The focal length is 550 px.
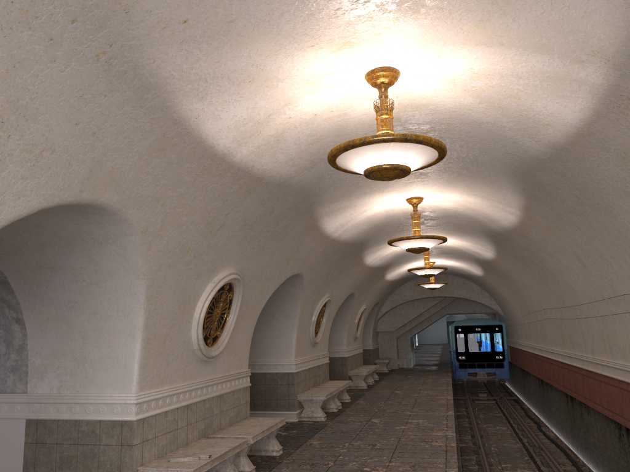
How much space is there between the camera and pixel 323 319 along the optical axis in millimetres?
13426

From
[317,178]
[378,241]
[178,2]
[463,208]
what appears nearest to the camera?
[178,2]

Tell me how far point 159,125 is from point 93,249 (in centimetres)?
166

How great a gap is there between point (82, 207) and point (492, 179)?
17.4 ft

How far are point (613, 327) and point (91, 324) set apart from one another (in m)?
7.20

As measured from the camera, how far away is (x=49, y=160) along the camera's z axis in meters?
3.63

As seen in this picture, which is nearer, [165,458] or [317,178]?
[165,458]

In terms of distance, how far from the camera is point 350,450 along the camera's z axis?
833 centimetres

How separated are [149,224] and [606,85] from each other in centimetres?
393

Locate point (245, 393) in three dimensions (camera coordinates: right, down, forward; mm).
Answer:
(-1077, 2456, 8492)

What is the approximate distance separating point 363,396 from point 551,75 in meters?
12.2

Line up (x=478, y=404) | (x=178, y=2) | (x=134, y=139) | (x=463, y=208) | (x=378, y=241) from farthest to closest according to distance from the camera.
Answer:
(x=478, y=404)
(x=378, y=241)
(x=463, y=208)
(x=134, y=139)
(x=178, y=2)

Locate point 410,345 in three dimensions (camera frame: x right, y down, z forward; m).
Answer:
(4.42, 5.08, 25.36)

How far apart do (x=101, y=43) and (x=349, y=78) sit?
2.21m

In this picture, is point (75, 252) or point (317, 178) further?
point (317, 178)

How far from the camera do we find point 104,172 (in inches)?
163

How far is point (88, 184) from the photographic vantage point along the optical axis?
13.4 ft

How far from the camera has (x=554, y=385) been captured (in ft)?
44.0

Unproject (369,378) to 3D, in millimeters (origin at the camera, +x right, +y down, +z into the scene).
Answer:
(1805, 4722, 18088)

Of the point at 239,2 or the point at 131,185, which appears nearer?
the point at 239,2

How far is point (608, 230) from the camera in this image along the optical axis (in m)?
6.37

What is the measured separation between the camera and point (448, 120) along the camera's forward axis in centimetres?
574

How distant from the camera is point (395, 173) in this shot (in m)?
4.52
